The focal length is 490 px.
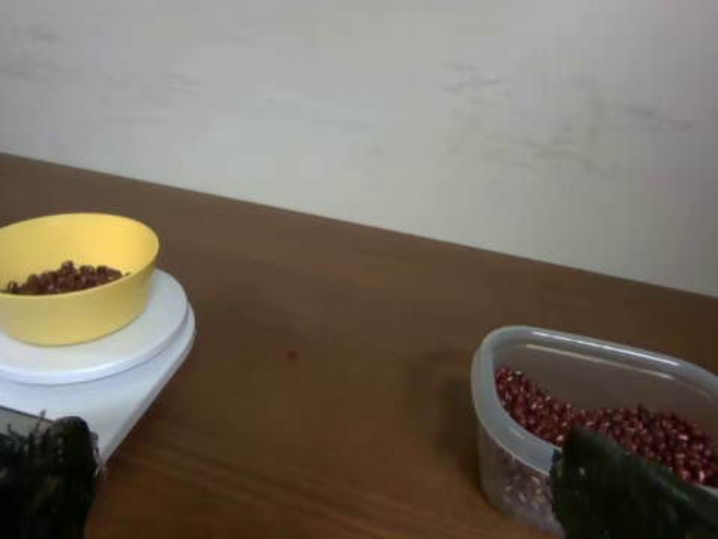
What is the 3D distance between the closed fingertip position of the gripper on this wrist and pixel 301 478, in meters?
0.22

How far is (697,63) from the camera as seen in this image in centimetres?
50.2

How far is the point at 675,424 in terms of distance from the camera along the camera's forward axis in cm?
31.3

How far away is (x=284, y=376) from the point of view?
1.196 ft

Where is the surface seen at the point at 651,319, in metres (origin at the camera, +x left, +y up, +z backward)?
(-0.304, -0.052, -0.522)

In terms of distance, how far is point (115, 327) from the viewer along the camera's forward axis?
31.0 cm

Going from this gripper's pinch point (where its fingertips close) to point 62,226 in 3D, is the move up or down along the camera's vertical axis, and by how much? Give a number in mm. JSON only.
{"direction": "up", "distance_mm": 67}

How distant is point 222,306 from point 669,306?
48.4cm

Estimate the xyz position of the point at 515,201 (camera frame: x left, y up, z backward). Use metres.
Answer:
(-0.186, 0.082, -0.593)

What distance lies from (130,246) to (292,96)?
1.002ft

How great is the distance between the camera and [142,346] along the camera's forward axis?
0.31 metres

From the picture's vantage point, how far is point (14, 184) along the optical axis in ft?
1.94

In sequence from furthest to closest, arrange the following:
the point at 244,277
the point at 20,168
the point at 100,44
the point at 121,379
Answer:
the point at 20,168
the point at 100,44
the point at 244,277
the point at 121,379

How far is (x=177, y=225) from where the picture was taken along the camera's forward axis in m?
0.56

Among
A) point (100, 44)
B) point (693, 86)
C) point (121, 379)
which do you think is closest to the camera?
point (121, 379)

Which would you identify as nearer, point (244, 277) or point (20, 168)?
point (244, 277)

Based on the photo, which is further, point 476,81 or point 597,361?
point 476,81

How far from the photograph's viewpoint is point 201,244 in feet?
1.72

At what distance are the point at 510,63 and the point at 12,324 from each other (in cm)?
51.5

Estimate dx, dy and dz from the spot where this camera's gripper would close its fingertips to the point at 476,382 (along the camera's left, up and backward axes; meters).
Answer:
(-0.073, -0.030, -0.188)

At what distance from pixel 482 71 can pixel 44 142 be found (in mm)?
599

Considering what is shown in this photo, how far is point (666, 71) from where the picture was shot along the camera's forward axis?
0.51 metres

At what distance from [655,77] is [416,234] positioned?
0.989ft

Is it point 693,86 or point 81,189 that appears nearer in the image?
point 693,86

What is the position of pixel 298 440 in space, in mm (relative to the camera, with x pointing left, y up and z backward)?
(40, -111, -312)

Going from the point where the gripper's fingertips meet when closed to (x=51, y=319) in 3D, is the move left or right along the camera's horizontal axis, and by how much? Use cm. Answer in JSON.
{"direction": "left", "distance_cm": 17.8}

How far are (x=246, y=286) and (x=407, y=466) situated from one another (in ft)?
0.77
